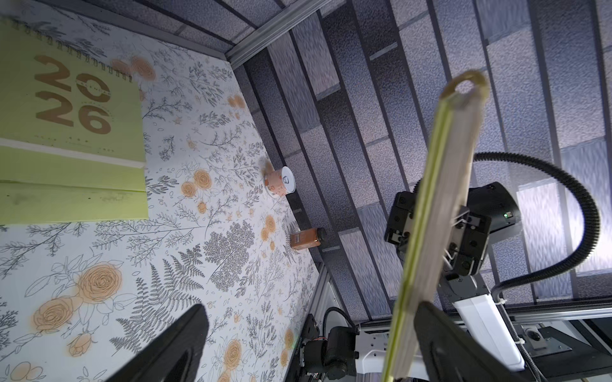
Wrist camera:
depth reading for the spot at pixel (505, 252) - 637 mm
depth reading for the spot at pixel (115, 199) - 283 mm
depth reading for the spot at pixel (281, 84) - 679 mm
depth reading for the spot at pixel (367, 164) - 673 mm
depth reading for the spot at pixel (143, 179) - 321 mm
